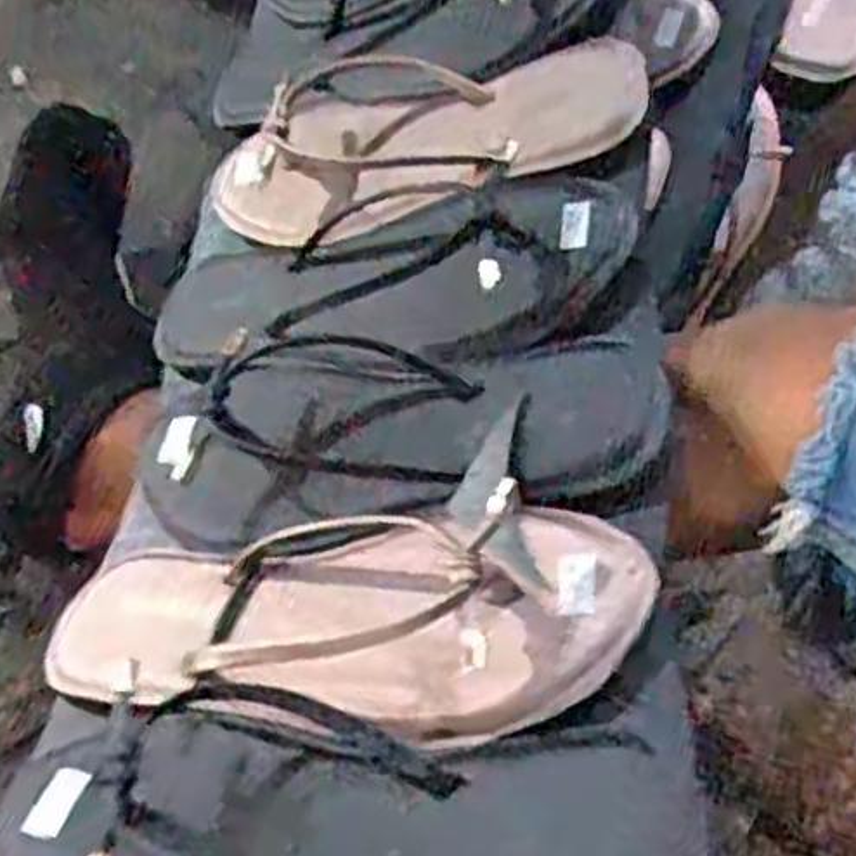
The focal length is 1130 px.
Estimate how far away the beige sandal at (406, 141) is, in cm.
57.1
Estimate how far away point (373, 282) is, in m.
0.52
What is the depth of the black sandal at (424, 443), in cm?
48.3
